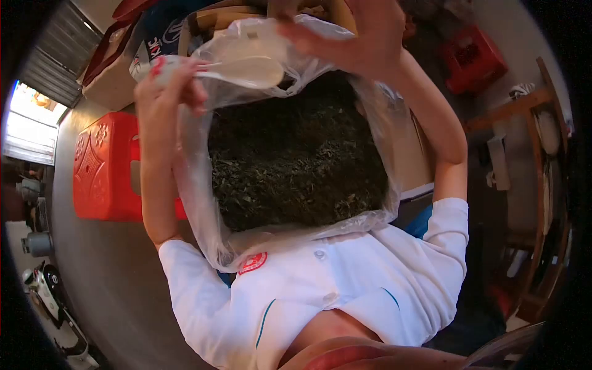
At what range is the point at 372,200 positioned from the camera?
0.26 meters

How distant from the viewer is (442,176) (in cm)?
22.0

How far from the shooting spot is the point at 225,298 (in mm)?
194

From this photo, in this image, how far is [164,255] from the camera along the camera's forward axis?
0.800 ft

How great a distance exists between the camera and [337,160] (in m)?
0.27

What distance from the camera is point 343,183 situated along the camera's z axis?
0.822ft

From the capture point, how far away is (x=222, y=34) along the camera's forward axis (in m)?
0.16
